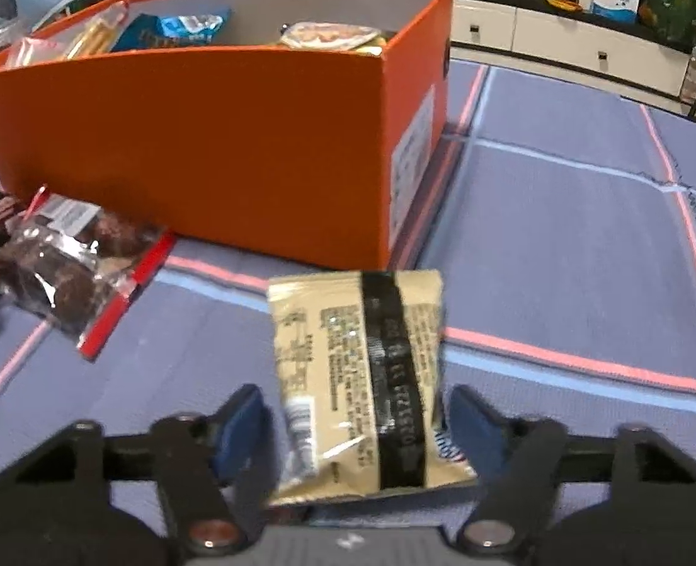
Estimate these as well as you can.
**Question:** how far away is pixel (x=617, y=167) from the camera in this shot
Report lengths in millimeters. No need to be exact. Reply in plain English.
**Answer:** About 280 mm.

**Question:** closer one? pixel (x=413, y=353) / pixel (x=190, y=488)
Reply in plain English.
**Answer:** The nearer one is pixel (x=190, y=488).

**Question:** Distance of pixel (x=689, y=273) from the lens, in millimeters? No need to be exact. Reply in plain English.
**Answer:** Its depth is about 209 mm.

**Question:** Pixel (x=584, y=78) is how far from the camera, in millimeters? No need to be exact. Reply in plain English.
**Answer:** I'd estimate 1237 mm.

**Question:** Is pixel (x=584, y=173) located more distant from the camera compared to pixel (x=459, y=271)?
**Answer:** Yep.

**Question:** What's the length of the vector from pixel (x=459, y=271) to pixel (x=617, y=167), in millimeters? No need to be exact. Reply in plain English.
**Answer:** I'd say 167 mm.

